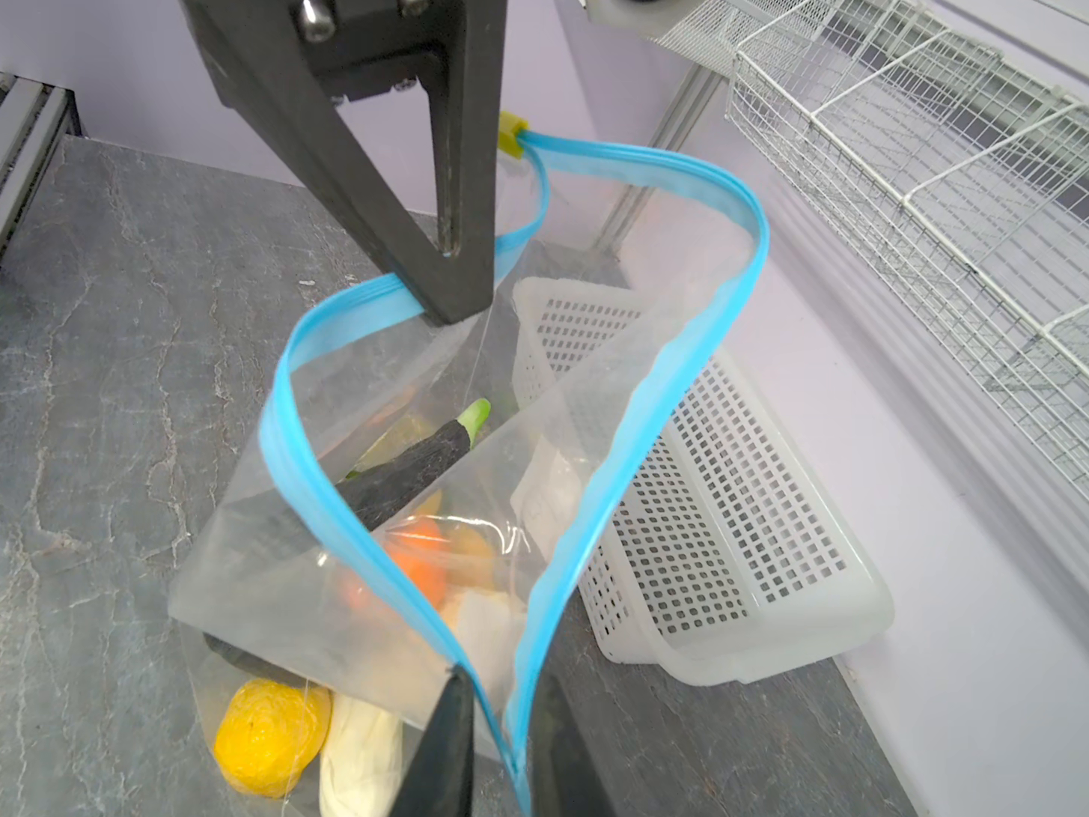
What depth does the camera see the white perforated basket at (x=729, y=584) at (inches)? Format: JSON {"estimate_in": 19.2}
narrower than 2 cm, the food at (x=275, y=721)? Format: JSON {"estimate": false}
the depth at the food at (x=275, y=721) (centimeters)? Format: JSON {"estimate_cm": 25.7}
